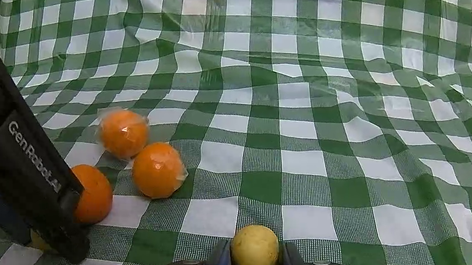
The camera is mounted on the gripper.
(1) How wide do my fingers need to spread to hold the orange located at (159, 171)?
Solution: 3.5 centimetres
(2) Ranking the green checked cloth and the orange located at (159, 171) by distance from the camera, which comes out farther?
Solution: the green checked cloth
